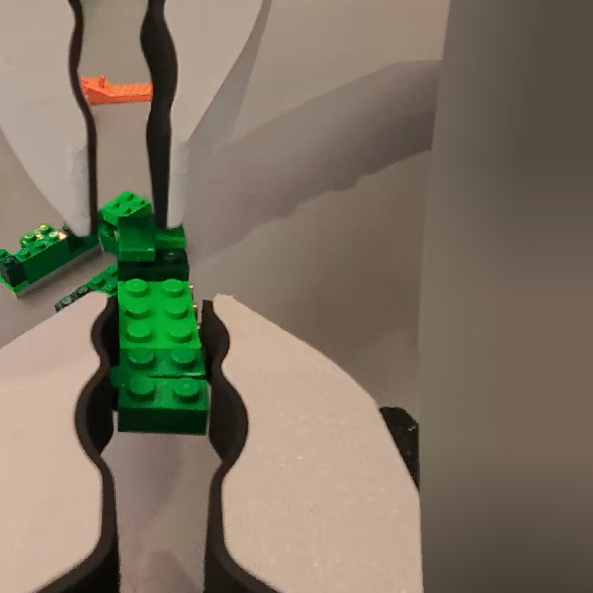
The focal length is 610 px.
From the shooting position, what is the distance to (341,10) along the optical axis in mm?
527

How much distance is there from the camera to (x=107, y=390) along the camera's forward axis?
9.9 centimetres

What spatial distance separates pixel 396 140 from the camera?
360mm

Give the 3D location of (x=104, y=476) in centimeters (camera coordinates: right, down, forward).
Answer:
(-2.6, 2.4, 7.7)

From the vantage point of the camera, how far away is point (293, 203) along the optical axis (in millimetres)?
314

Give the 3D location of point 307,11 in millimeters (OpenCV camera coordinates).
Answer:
(0, -227, 527)

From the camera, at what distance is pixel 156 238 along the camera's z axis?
13.9cm

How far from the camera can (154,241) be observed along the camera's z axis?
0.453ft

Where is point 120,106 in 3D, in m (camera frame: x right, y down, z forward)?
(-0.121, -0.127, 0.406)

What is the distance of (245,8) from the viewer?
0.436 feet

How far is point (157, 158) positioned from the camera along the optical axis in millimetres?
134

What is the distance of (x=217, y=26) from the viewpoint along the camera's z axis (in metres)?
0.131
